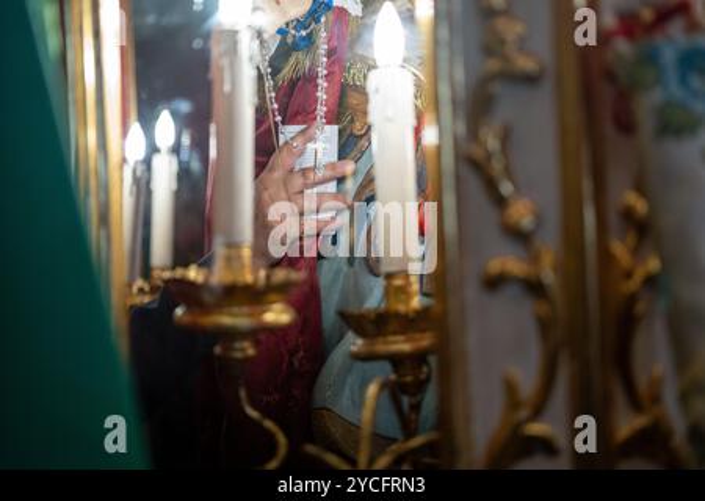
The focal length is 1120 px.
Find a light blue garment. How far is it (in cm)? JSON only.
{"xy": [339, 337], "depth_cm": 154.9}
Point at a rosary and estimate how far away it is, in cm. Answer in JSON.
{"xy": [318, 90], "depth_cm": 155.8}
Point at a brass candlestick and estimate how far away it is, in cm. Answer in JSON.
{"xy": [237, 317], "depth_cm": 103.9}
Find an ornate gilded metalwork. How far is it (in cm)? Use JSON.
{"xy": [629, 320], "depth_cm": 99.8}
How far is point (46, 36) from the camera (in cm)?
132.2
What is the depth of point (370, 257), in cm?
152.8
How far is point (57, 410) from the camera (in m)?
1.29
